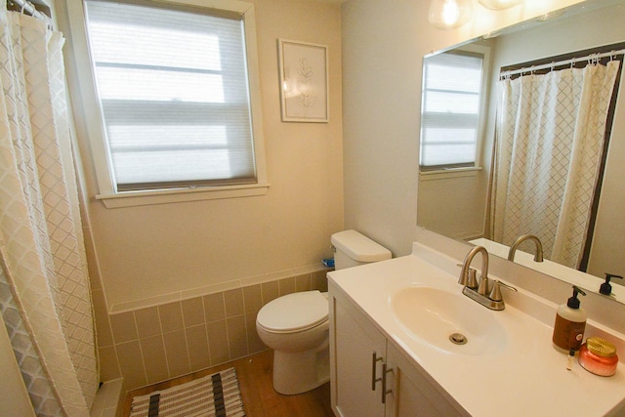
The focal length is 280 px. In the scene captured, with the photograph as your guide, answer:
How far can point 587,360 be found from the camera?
26.1 inches

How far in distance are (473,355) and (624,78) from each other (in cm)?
79

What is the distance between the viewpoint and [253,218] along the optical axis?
1844 millimetres

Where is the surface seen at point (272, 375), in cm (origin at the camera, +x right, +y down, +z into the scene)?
(-24, 102, 170)

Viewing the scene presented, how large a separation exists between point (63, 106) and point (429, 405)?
1.76 m

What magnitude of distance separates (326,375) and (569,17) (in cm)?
189

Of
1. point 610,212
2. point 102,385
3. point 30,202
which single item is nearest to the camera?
point 610,212

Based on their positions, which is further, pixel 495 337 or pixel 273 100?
pixel 273 100

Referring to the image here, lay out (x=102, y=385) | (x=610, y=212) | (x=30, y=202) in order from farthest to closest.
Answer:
(x=102, y=385), (x=30, y=202), (x=610, y=212)

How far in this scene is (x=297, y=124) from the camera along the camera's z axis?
6.00 feet

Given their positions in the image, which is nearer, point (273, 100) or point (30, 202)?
point (30, 202)

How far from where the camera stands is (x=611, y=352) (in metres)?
0.64

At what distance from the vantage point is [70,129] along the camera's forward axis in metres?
1.33

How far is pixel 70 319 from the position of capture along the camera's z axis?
1.23 m

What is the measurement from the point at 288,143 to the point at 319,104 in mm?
335

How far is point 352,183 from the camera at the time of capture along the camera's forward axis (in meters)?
1.92

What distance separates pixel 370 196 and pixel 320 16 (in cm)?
119

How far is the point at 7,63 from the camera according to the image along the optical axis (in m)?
0.91

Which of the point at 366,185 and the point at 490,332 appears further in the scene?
the point at 366,185

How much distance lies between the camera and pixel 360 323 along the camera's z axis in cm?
99

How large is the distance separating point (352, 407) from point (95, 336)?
137 centimetres

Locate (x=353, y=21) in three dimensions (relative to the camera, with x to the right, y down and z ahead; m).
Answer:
(0.25, -1.13, 1.68)

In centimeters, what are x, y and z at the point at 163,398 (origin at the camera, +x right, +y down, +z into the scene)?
(-84, 108, 158)
